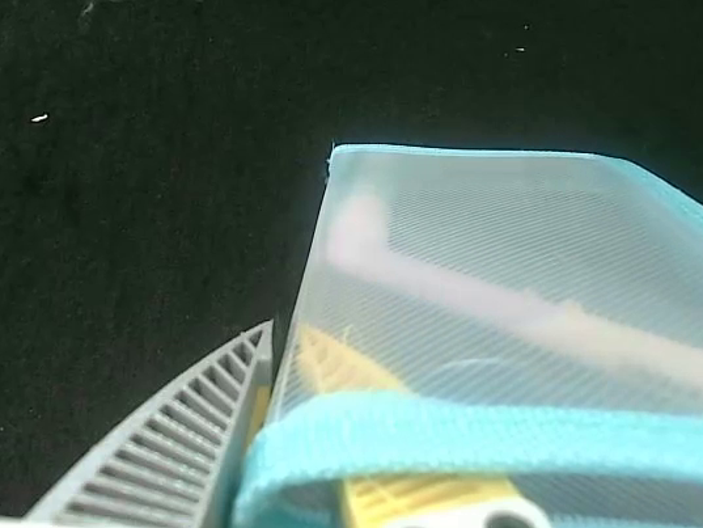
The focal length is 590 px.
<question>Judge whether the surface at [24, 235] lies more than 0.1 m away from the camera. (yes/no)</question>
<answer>Yes.</answer>
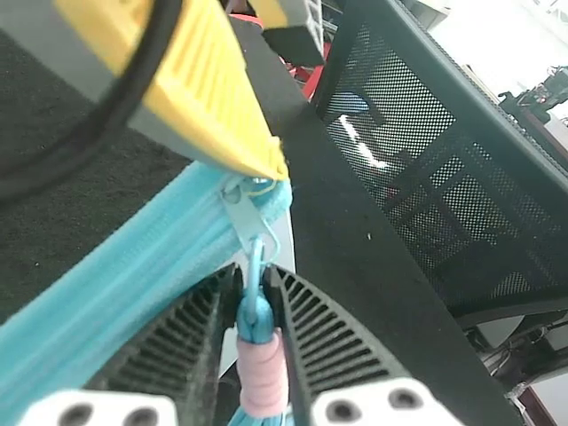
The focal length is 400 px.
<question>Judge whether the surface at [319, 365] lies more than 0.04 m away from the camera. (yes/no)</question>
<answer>Yes.</answer>
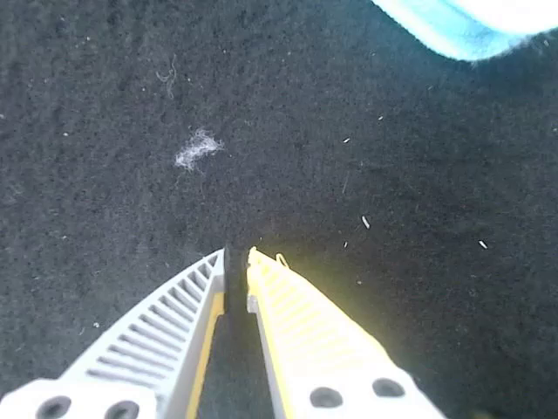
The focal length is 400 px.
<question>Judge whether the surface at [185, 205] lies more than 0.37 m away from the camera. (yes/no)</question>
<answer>No.</answer>
